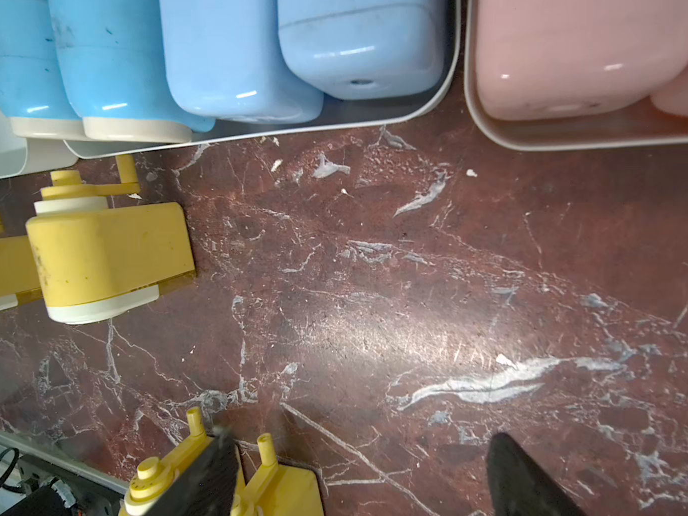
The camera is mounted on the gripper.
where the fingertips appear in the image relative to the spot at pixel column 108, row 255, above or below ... below
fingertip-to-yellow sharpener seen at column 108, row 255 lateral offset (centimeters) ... 15.9 to the left
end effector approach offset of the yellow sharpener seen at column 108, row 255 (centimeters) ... 12.6
